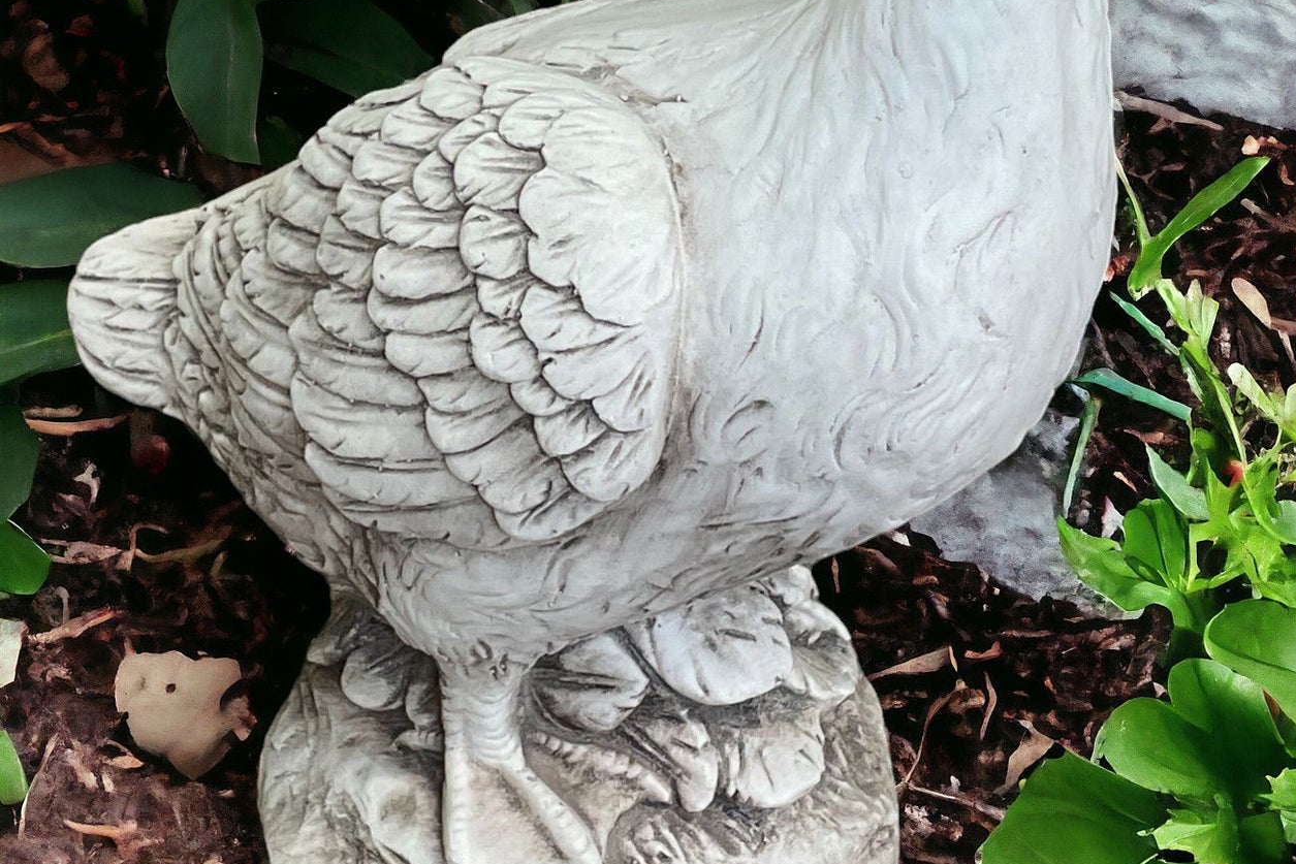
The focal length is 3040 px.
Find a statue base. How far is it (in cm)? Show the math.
Location: (653, 802)
Edge pixels: (265, 832), (892, 826)
Size in pixels = √((892 - 265)² + (832 - 826)²) = 627 px
Real size ≈ 15.9 cm
Distance = focal length × real size / size in pixels = 3040 × 15.9 / 627 = 77.1 cm
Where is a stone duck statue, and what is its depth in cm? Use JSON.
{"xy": [705, 311], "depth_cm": 65.5}
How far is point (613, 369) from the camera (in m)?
0.65
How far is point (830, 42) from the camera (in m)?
0.65
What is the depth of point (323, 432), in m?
0.68
